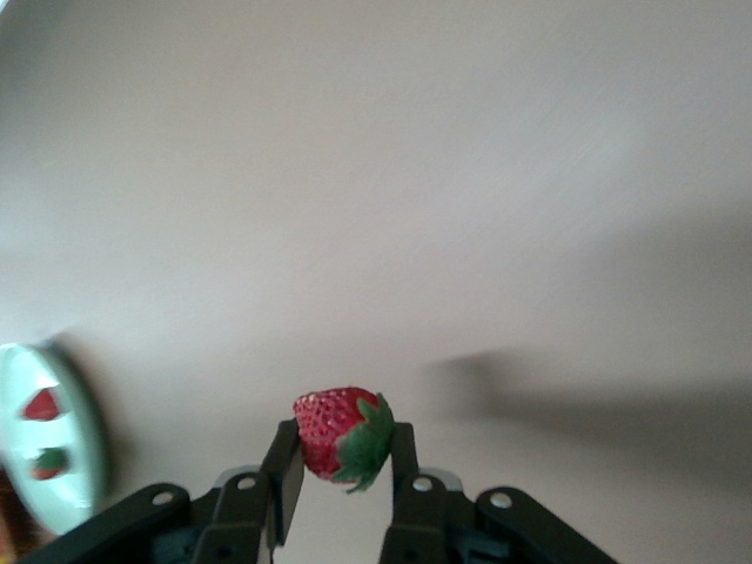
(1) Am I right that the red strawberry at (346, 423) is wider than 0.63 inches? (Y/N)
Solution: Y
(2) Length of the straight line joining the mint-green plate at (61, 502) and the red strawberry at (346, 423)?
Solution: approx. 19.4 inches
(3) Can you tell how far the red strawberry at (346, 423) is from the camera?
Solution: approx. 5.6 inches
